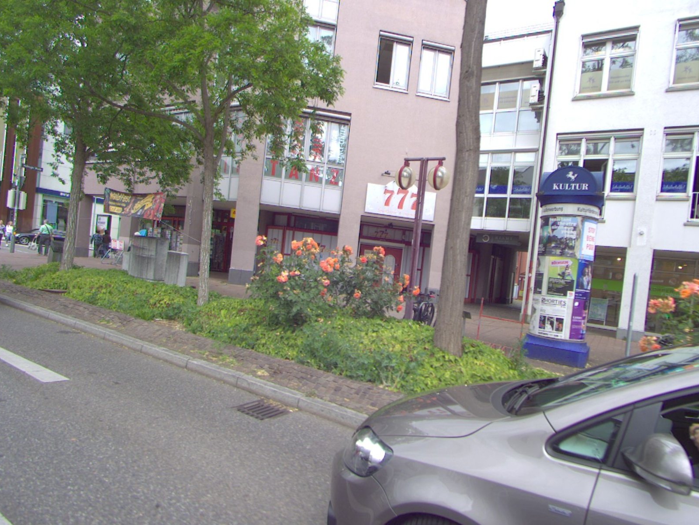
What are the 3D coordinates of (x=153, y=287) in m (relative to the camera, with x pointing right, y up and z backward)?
(-4.24, -0.52, -9.61)

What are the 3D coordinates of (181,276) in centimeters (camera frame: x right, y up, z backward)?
(-432, -35, -1143)

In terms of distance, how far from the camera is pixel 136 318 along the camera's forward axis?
7.66 metres

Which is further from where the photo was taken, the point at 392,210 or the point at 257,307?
the point at 392,210

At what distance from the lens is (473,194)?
5.95 metres

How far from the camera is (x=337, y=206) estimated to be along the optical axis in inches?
713

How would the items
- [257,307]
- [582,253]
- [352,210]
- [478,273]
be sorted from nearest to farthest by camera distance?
[257,307], [582,253], [352,210], [478,273]

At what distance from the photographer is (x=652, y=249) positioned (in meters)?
13.5

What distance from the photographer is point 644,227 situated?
13.7 metres

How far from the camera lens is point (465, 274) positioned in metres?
6.02

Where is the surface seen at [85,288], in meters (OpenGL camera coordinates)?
(-5.69, -0.55, -9.69)

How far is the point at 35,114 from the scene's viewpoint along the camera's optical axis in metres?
12.1

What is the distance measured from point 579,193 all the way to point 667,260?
441 inches

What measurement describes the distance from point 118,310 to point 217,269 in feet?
50.6

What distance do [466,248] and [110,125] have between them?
8675mm

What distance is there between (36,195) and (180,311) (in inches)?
1725

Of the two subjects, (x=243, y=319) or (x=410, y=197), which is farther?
(x=410, y=197)

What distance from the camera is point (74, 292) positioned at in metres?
9.53

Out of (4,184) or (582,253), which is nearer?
(582,253)

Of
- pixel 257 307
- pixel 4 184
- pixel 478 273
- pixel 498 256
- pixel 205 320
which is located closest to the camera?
pixel 205 320

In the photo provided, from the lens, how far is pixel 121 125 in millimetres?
10361

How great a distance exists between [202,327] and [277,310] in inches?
60.7

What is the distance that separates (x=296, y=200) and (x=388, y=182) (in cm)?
389
